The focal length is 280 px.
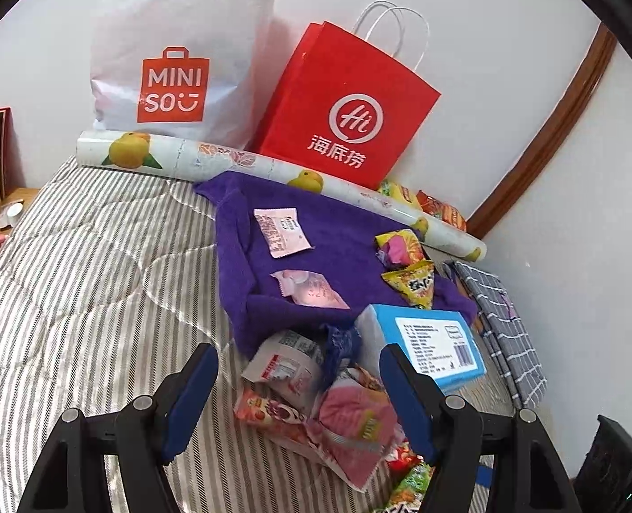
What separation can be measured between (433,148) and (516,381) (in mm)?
517

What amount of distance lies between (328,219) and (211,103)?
235mm

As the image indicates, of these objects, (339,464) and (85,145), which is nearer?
(339,464)

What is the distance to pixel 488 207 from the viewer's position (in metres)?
0.720

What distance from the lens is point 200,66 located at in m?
0.247

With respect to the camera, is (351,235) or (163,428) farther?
(351,235)

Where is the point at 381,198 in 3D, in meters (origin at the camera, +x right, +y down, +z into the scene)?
(0.110, -0.098, 0.446)

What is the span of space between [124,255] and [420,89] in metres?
0.458

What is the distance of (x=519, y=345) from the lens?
441 mm

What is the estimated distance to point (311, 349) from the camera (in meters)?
0.217

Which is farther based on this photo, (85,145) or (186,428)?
(85,145)

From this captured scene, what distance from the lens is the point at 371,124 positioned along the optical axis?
0.387 metres

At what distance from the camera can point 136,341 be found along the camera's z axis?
16.8 centimetres

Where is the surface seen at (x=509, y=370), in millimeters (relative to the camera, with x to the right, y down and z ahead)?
(335, 184, 351)

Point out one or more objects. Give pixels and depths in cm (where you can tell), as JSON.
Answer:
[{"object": "blue box", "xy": [433, 341], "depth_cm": 23.8}, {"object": "white Miniso bag", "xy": [179, 56], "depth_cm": 22.9}, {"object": "rolled fruit-print sheet", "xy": [259, 167], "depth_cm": 34.3}, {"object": "grey checked cloth", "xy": [504, 323]}, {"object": "red paper bag", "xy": [344, 109], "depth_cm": 36.3}, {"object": "purple towel", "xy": [349, 243], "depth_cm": 40.1}]

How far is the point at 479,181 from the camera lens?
66.9 centimetres

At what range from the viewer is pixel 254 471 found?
140 millimetres

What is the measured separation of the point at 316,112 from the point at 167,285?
0.307m
